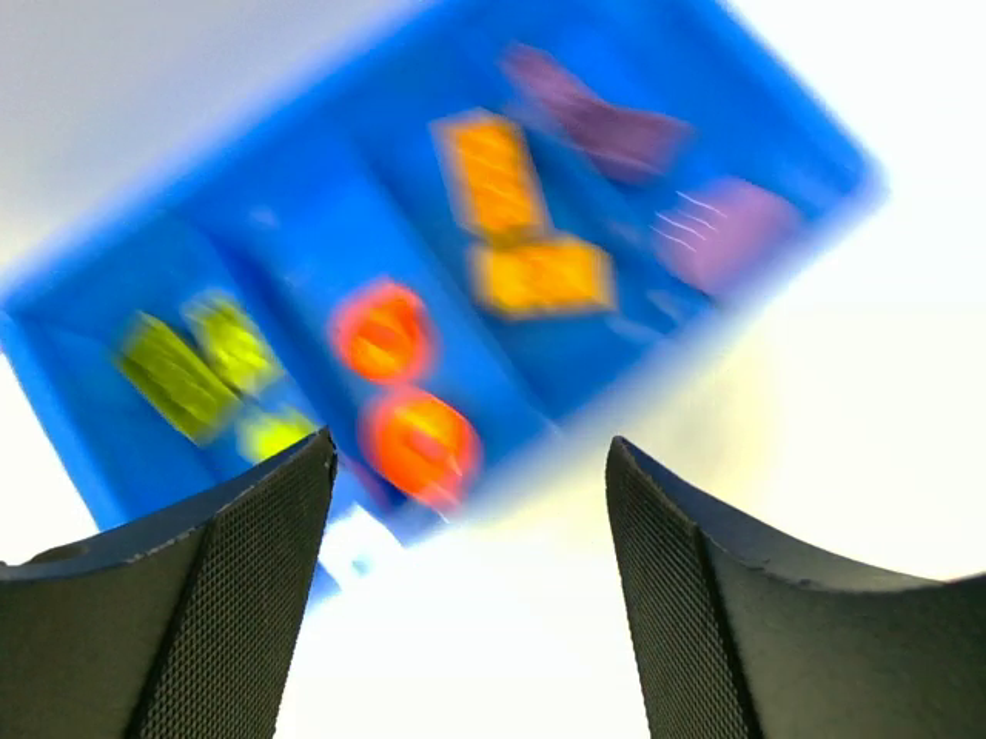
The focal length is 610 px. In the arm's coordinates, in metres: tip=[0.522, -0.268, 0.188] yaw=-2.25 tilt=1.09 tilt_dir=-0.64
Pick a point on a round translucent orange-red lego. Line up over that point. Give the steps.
Round translucent orange-red lego: at (419, 442)
Going straight down, the gripper lands at: (504, 473)
Error right in the image ≈ -0.041 m
Error up in the image ≈ 0.014 m
Image right, in the arm's axes = (cos(yaw), sin(yaw)) = (cos(-2.25), sin(-2.25)) = (-0.628, -0.778)
Image up, in the arm's axes = (-sin(yaw), cos(yaw)) = (0.778, -0.628)
Move = error right × image right + error up × image up = -0.041 × (-0.628, -0.778) + 0.014 × (0.778, -0.628) = (0.037, 0.023) m
New position = tip + move = (0.522, -0.268) + (0.037, 0.023) = (0.559, -0.245) m
Distance to move = √(0.037² + 0.023²) = 0.044 m
Lined up before the move (within 0.02 m)? 0.044 ≥ 0.02, so no
